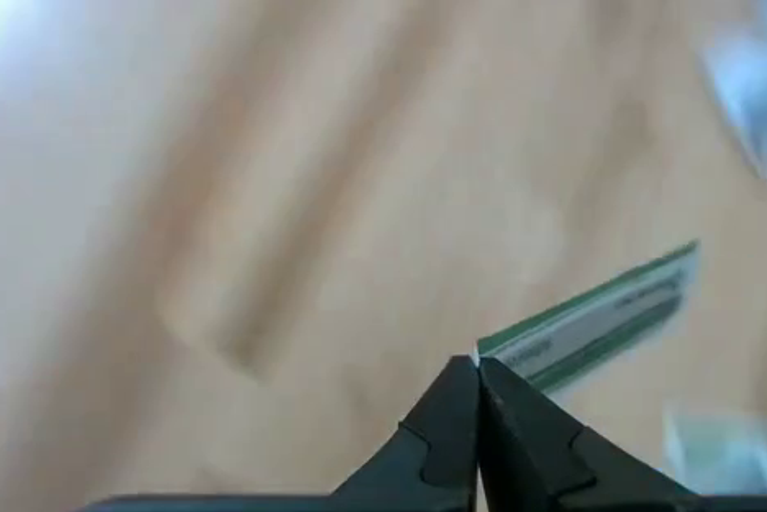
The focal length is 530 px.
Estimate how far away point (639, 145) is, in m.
0.23
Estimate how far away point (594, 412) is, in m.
0.21
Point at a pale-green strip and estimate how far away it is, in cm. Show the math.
Position in the image: (599, 317)
Edge pixels: (584, 292), (614, 356)
Span in the image = √((614 - 584)² + (356 - 292)²) = 71 px
Actual span ≈ 2.9 cm
Depth = focal length · actual span / span in the image = 530 · 2.9 / 71 = 21.6 cm
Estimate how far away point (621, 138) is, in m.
0.23
